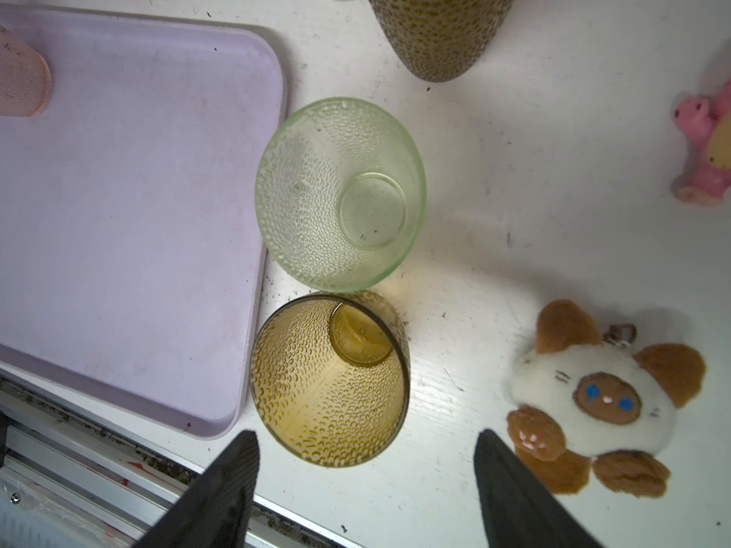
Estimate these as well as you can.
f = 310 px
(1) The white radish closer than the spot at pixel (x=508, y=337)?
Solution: not found
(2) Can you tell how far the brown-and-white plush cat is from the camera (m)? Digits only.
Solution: 0.151
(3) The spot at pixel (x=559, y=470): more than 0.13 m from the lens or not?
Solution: yes
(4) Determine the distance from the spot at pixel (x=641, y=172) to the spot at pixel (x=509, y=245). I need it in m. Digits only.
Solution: 0.075
